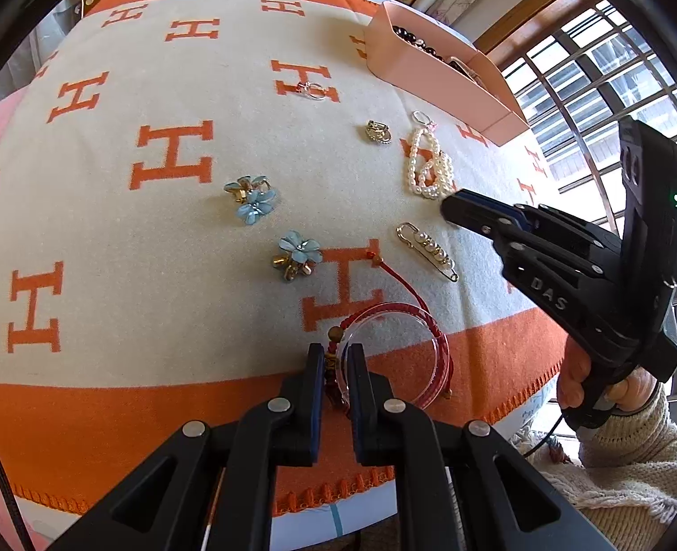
The spot at [259, 85] or the spot at [197, 376], which one's closer? Answer in JSON.
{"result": "spot at [197, 376]"}
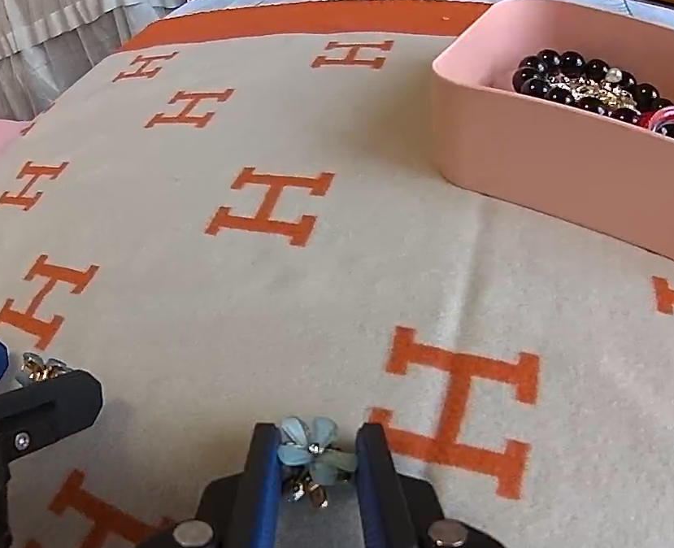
The spot at [213, 206] or the spot at [428, 84], which one's closer? Answer in JSON.
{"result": "spot at [213, 206]"}
